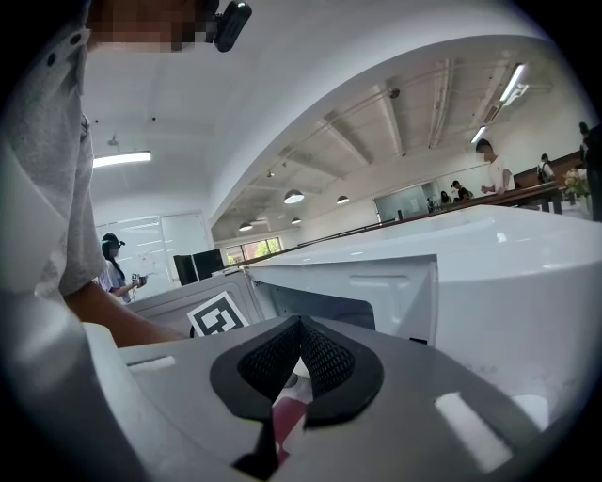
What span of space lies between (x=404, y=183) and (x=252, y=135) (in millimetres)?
4796

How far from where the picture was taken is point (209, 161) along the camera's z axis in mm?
2552

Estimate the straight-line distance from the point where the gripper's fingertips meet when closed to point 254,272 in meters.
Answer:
0.203

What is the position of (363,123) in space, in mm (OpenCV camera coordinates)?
(1535, -2975, 2757)

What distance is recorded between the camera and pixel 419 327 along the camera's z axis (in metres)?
0.065

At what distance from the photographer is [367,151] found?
3.824 metres

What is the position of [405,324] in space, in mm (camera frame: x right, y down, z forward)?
(67, 52, 73)

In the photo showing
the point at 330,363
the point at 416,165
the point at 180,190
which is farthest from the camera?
the point at 416,165

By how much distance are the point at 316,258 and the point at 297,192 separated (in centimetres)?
329.9

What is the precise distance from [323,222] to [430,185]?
3984mm

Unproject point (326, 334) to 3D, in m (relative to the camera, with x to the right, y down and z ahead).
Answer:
(0.015, 0.053, 0.075)

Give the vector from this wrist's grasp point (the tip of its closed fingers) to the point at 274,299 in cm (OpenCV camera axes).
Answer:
(-6.3, 9.0, 23.8)

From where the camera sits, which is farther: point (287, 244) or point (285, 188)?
point (287, 244)

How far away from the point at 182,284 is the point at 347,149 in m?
4.716

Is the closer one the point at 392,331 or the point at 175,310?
the point at 392,331

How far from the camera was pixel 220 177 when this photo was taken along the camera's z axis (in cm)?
231.8

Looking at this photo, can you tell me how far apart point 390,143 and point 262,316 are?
17.588 ft

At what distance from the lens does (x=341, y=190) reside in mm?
5330

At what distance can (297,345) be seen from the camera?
90mm

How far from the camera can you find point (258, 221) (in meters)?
5.400

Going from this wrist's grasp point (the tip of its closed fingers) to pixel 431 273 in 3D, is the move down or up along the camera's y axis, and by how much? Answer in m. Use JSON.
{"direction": "up", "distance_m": 0.038}

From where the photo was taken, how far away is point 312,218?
5.474 metres

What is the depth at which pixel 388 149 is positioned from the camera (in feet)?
12.220

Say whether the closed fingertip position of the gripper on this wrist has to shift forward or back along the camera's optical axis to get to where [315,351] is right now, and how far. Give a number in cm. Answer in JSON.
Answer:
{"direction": "back", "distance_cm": 2.8}

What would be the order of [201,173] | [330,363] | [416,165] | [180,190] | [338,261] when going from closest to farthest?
1. [330,363]
2. [338,261]
3. [180,190]
4. [201,173]
5. [416,165]

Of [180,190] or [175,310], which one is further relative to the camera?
[180,190]

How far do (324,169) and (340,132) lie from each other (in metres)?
1.419
